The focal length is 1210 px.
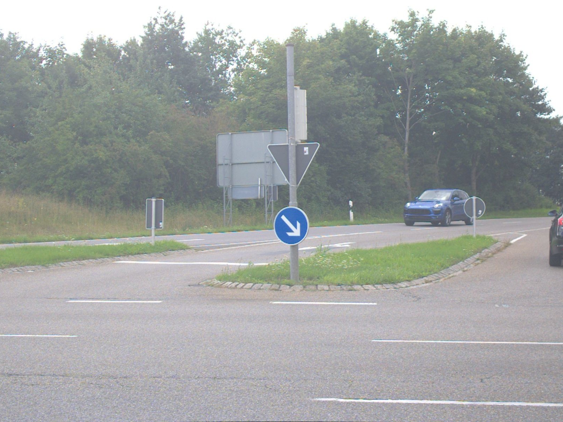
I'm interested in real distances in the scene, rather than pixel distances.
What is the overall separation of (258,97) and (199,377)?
159ft

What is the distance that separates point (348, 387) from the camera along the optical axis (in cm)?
916

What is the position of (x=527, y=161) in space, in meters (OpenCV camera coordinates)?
(15.71, -3.14, 77.05)

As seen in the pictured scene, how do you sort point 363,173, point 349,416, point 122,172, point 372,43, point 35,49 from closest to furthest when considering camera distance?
point 349,416 → point 122,172 → point 363,173 → point 35,49 → point 372,43

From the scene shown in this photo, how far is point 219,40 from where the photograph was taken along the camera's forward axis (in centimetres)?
7199

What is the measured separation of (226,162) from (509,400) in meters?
45.7

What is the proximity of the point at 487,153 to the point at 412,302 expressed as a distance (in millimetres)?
60605

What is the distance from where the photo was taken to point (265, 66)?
60.1 metres

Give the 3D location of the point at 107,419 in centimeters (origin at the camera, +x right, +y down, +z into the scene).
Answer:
(-116, 138, 803)

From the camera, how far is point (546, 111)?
249ft

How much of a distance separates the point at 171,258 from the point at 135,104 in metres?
25.7

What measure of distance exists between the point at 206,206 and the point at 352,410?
1731 inches

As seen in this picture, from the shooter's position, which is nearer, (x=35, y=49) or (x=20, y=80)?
(x=20, y=80)

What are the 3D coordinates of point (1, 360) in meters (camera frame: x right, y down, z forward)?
(-2.52, 1.34, 10.84)

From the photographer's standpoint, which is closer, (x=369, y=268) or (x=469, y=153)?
(x=369, y=268)

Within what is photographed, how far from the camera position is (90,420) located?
8052mm

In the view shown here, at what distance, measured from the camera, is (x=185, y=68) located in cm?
6567

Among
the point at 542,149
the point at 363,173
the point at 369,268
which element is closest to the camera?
the point at 369,268

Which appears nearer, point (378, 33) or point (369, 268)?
point (369, 268)

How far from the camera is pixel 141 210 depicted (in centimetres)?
4785

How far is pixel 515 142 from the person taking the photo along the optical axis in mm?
73256

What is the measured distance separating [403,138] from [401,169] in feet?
15.2

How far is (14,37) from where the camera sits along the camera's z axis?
64.4 meters
